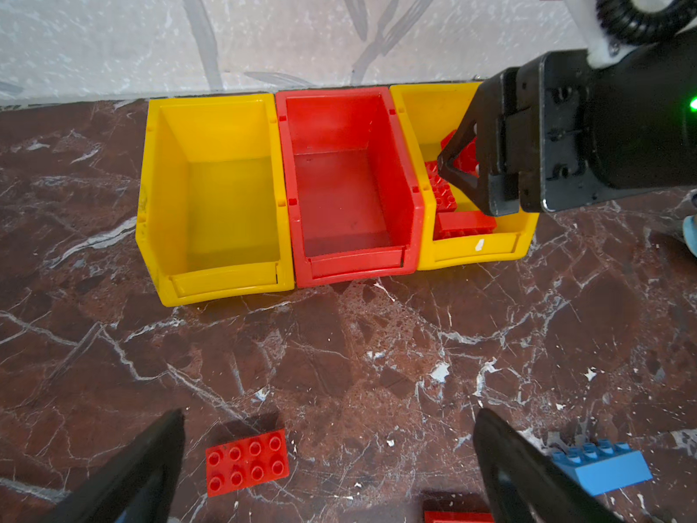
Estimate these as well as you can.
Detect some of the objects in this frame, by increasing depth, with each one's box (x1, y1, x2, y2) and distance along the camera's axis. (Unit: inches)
- red toy brick: [441, 131, 478, 177]; 8.6 in
- red toy brick: [206, 430, 290, 497]; 9.3 in
- blue toy brick: [552, 439, 652, 496]; 9.5 in
- red toy brick: [434, 211, 497, 240]; 12.2 in
- yellow plastic bin: [136, 94, 294, 306]; 12.8 in
- red toy brick: [425, 162, 457, 212]; 13.0 in
- yellow plastic bin: [390, 83, 538, 270]; 13.4 in
- red plastic bin: [276, 87, 423, 287]; 13.6 in

